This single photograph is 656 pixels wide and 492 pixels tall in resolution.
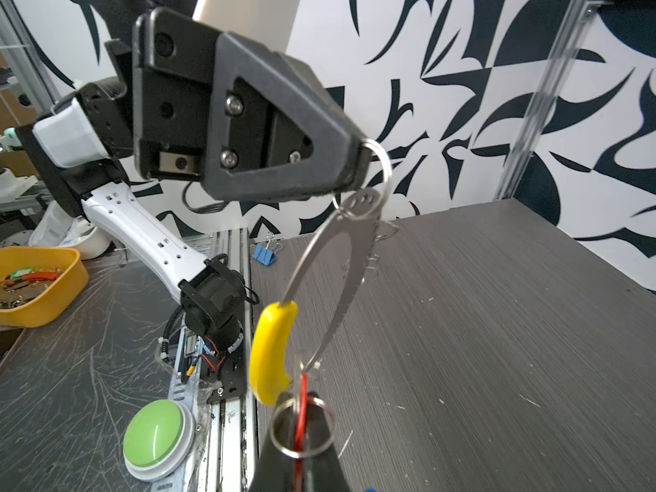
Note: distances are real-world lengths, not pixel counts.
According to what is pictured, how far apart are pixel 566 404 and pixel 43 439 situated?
71.9 cm

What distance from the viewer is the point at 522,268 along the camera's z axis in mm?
603

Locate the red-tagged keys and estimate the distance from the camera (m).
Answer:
(299,425), 0.073 m

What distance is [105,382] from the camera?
15.70 inches

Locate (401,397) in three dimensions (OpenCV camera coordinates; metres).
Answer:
(0.101, 0.203, 0.405)

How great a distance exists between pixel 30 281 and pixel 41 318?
146mm

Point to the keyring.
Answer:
[362,206]

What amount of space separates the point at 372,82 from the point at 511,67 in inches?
12.39

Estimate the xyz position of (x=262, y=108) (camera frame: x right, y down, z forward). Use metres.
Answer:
(-0.030, -0.057, 0.120)

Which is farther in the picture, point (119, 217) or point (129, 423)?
point (119, 217)

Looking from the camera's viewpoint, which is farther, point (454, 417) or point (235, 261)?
point (235, 261)

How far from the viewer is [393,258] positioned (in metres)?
0.624

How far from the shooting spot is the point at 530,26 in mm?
618

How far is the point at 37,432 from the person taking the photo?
1.125 feet

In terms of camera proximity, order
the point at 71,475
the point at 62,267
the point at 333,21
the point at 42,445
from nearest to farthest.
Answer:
the point at 71,475
the point at 42,445
the point at 333,21
the point at 62,267

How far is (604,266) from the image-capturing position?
0.608 metres

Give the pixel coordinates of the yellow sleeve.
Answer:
(270, 354)

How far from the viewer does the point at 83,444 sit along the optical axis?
33.7cm

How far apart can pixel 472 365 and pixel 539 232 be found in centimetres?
41.1

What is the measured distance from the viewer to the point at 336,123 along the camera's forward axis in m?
0.088
